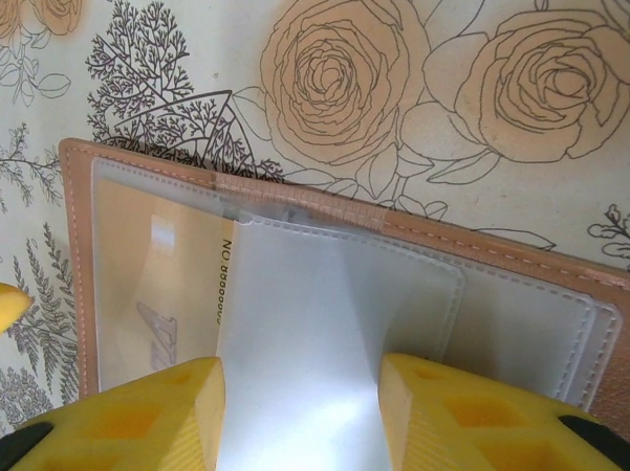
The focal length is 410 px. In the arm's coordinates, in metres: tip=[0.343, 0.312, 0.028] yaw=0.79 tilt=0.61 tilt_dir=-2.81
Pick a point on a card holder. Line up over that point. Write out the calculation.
Card holder: at (530, 319)
Where the gripper would land: (319, 360)
Gap right in the picture ~ 0.043 m
Gap up in the picture ~ 0.017 m
Picture right, in the arm's axes = (cos(yaw), sin(yaw)) = (cos(0.79), sin(0.79)) = (0.704, 0.710)
Picture up, in the arm's axes = (-sin(yaw), cos(yaw)) = (-0.710, 0.704)
Move = gap right * picture right + gap up * picture up = 0.043 * (0.704, 0.710) + 0.017 * (-0.710, 0.704) = (0.018, 0.042) m
Target = tip + move = (0.343, 0.312) + (0.018, 0.042) = (0.361, 0.354) m
Distance to move = sqrt(0.018**2 + 0.042**2) = 0.046 m
Lined up to begin with (within 0.02 m)? 0.046 >= 0.02, so no
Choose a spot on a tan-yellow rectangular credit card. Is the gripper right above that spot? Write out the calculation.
Tan-yellow rectangular credit card: at (163, 251)
Where the gripper would land: (319, 360)
Gap right in the picture ~ -0.053 m
Gap up in the picture ~ 0.021 m
Picture right, in the arm's axes = (cos(yaw), sin(yaw)) = (cos(0.79), sin(0.79)) = (0.704, 0.710)
Picture up, in the arm's axes = (-sin(yaw), cos(yaw)) = (-0.710, 0.704)
Move = gap right * picture right + gap up * picture up = -0.053 * (0.704, 0.710) + 0.021 * (-0.710, 0.704) = (-0.052, -0.023) m
Target = tip + move = (0.343, 0.312) + (-0.052, -0.023) = (0.291, 0.289) m
Distance to move = sqrt((-0.052)**2 + (-0.023)**2) = 0.057 m
Lined up (within 0.02 m)? 0.057 >= 0.02, so no
